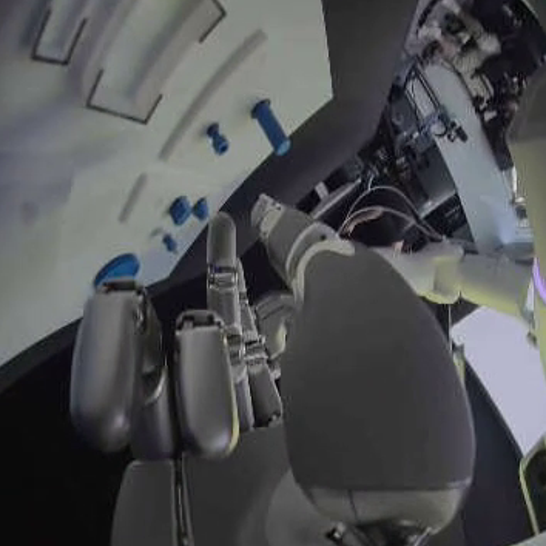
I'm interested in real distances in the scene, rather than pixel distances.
| distance the spot at pixel (x=210, y=114) to the spot at pixel (x=460, y=233) | 344 centimeters |
| distance the spot at pixel (x=193, y=236) to the spot at pixel (x=168, y=178) | 17 centimeters |
| distance the spot at pixel (x=182, y=235) to the spot at pixel (x=199, y=250) | 14 centimeters |
| depth of the spot at pixel (x=210, y=114) | 15 centimeters |
